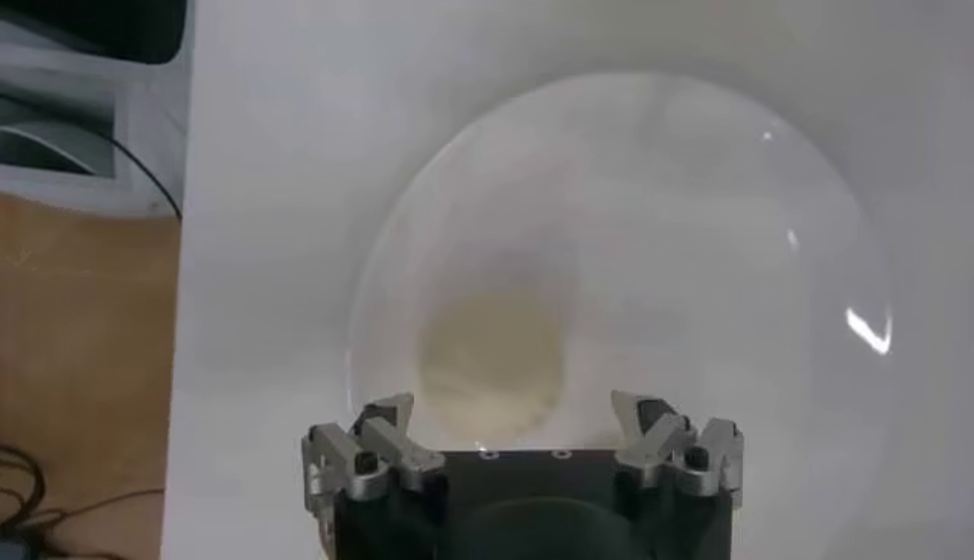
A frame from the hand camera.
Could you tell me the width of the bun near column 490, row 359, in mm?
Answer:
approx. 76 millimeters
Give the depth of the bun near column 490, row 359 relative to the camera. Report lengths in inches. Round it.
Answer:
approx. 10 inches
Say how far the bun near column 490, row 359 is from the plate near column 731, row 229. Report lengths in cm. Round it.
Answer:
approx. 16 centimeters
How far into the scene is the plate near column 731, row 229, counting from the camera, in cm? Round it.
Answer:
approx. 29 centimeters
